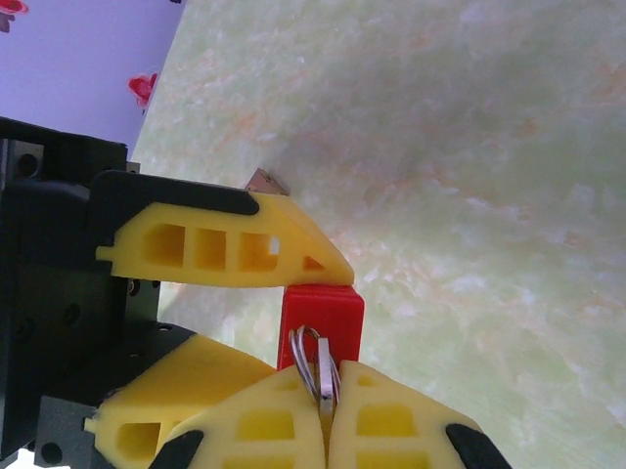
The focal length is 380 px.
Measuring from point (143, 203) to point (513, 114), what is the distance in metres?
0.250

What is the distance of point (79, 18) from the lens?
0.577 m

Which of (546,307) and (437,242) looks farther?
(437,242)

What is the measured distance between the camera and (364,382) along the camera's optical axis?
79mm

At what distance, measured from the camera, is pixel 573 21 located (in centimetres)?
24.2

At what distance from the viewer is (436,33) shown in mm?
302

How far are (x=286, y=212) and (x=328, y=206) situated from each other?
23.7 centimetres

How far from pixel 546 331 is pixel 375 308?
113 millimetres

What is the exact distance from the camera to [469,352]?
0.242 meters

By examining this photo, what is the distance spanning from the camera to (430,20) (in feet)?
1.012

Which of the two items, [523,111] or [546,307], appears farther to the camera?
[523,111]

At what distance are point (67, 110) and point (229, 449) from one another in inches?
27.65

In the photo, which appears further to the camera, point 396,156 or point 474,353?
point 396,156

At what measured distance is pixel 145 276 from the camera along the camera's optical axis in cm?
9.3

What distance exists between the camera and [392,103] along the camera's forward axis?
0.316 metres

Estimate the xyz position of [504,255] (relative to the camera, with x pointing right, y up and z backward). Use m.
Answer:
(0.120, -0.013, -0.241)

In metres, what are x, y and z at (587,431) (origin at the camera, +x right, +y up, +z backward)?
(0.144, -0.104, -0.199)
